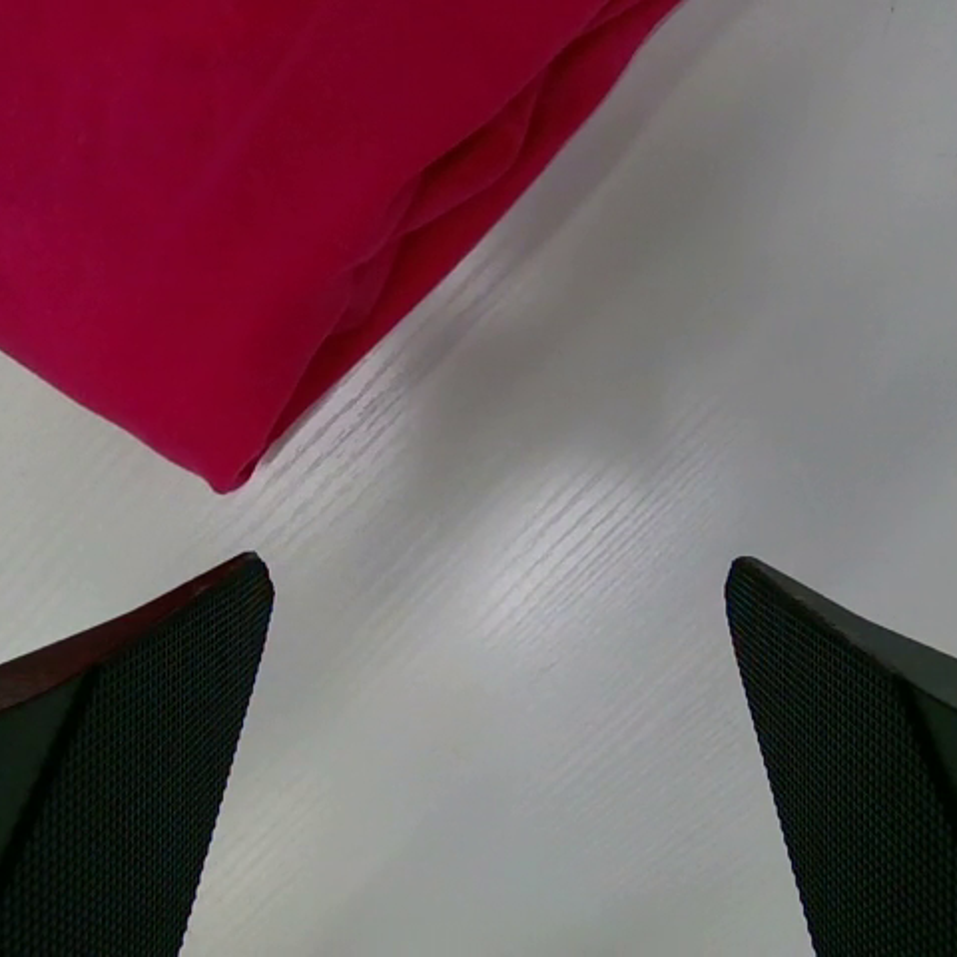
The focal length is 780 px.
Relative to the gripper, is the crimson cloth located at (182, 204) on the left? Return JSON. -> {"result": true}
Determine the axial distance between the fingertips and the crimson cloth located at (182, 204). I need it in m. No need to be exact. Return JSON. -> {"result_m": 0.07}
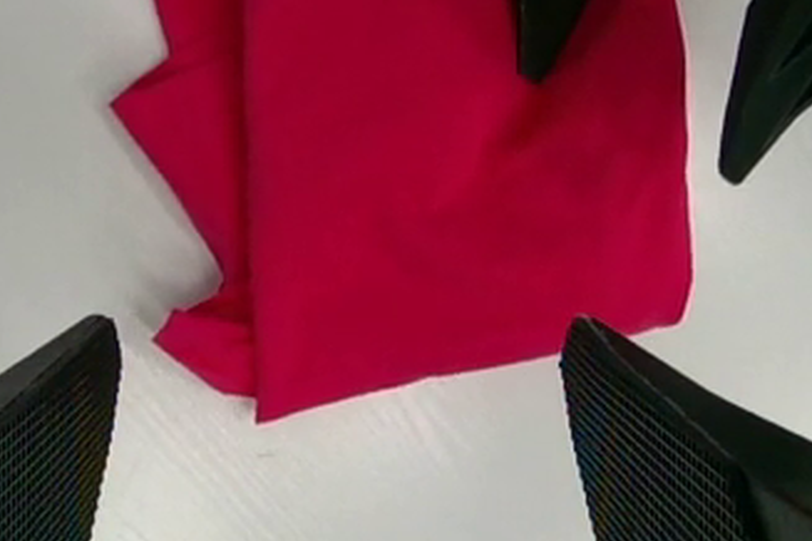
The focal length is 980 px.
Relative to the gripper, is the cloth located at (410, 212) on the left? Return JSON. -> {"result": false}
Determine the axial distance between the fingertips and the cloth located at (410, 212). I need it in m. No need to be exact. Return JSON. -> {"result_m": 0.15}
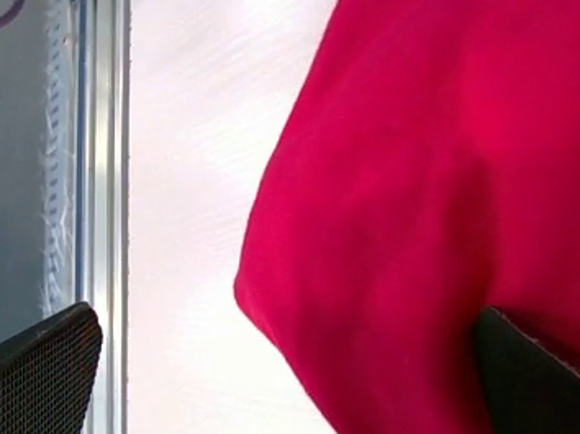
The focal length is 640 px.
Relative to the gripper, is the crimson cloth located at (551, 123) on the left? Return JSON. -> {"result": false}
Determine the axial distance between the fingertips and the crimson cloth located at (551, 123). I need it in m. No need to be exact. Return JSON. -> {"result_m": 0.03}
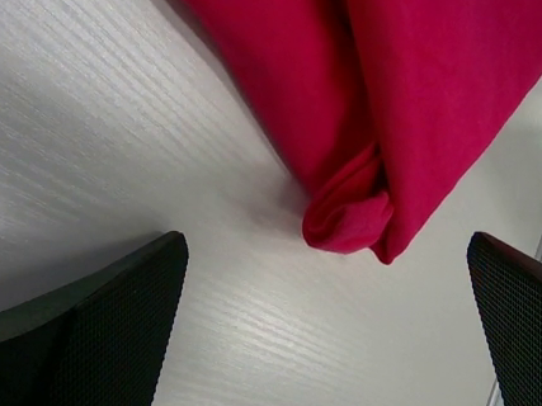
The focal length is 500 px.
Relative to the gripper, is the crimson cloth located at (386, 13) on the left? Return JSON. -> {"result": false}
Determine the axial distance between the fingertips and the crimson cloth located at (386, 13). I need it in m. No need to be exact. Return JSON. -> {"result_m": 0.06}
